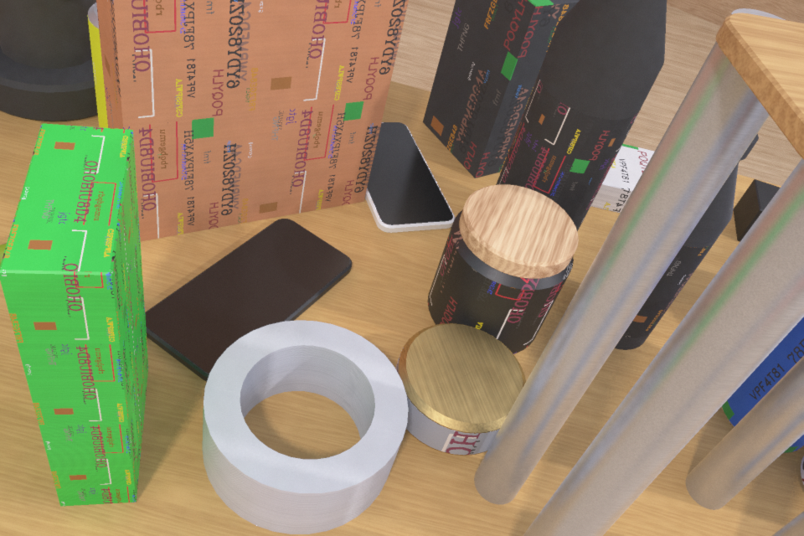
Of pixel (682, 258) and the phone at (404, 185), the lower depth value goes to pixel (682, 258).
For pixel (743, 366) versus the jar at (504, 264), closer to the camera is pixel (743, 366).
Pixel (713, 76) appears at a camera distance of 24.4 cm.
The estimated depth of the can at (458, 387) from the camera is 45.3 cm.
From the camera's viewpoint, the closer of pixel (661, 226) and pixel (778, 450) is pixel (661, 226).
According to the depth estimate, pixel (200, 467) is 41.8 cm from the camera.
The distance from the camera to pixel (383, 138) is 66.8 cm.
